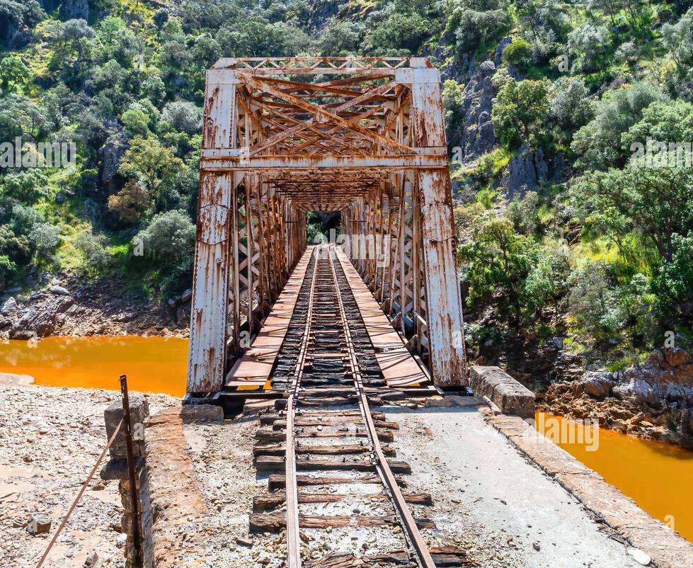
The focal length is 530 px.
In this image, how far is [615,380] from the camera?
1976 centimetres

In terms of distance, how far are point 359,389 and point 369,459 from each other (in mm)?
2478

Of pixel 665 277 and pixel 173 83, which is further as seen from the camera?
pixel 173 83

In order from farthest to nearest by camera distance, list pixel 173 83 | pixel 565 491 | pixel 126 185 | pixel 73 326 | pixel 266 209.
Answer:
1. pixel 173 83
2. pixel 126 185
3. pixel 73 326
4. pixel 266 209
5. pixel 565 491

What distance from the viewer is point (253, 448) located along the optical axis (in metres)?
6.14

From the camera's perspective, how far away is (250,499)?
512cm

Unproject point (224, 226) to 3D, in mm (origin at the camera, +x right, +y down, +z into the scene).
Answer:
(-1976, -921, 8500)

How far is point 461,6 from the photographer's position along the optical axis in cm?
5406

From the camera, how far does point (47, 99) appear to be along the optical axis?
184 ft

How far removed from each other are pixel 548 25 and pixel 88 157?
1746 inches

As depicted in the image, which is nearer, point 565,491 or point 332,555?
point 332,555

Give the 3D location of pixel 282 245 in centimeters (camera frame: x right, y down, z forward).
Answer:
(-258, -157, 2132)

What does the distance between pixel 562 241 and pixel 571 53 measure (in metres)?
21.7

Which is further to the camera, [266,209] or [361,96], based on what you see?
[266,209]

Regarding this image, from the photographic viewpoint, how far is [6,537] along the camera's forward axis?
10169mm

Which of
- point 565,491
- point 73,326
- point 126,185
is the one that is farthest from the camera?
point 126,185

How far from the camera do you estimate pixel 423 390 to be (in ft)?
27.6

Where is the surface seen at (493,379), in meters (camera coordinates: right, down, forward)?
(2.31, 1.50, 8.22)

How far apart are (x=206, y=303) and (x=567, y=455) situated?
557 centimetres

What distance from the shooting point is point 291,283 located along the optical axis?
2331 cm

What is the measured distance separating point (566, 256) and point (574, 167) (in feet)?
23.3

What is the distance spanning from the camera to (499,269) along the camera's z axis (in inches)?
949

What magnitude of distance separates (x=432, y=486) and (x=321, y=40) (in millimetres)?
81676
